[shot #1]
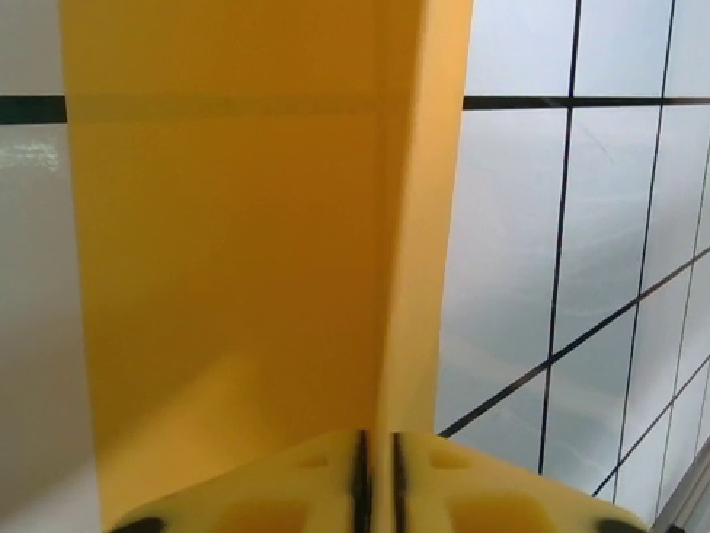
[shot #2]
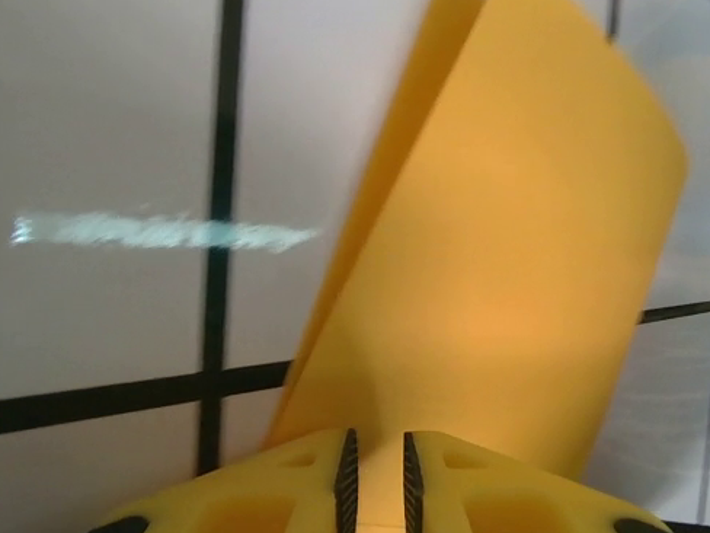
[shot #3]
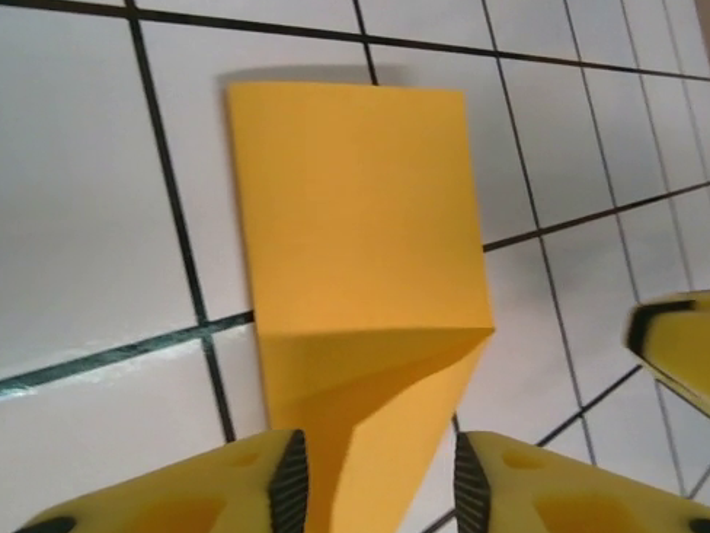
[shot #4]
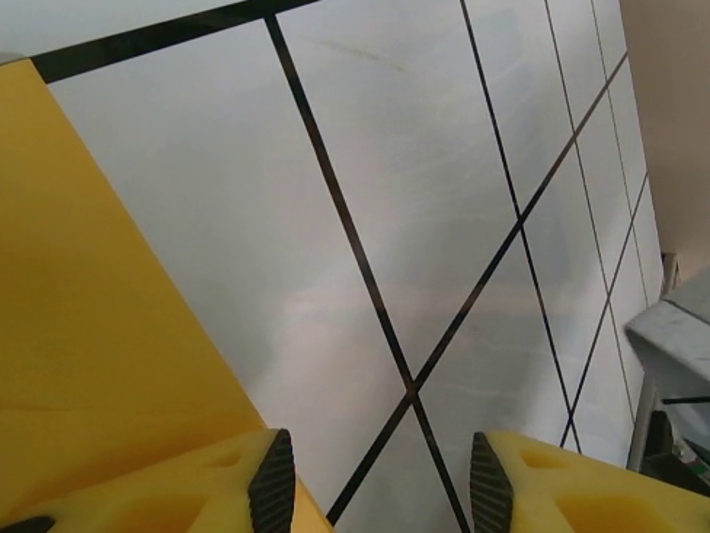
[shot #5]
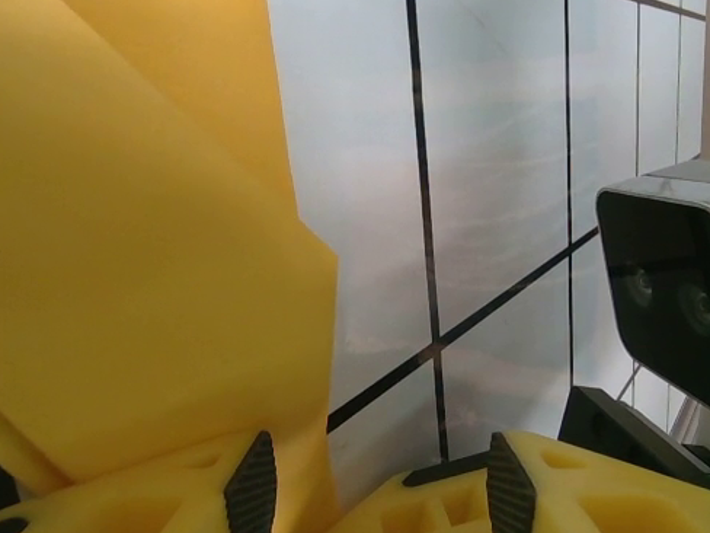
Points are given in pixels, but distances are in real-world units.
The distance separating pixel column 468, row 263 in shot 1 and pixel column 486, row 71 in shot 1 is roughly 0.055 m.
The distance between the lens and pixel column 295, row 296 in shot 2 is 0.088 m.
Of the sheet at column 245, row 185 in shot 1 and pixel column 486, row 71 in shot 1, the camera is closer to the sheet at column 245, row 185 in shot 1.
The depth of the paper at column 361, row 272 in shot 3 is 0.214 m.
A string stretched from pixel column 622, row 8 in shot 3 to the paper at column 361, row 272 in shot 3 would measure 0.365 m.
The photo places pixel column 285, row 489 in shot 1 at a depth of 0.072 m.
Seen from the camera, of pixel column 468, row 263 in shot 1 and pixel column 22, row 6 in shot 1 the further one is pixel column 468, row 263 in shot 1.
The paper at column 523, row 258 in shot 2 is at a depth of 0.122 m.
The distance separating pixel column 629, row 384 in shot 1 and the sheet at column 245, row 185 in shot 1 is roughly 0.277 m.
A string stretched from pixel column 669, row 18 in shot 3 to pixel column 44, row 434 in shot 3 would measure 0.580 m.
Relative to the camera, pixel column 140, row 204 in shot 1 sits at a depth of 0.094 m.
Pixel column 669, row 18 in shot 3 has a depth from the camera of 0.507 m.
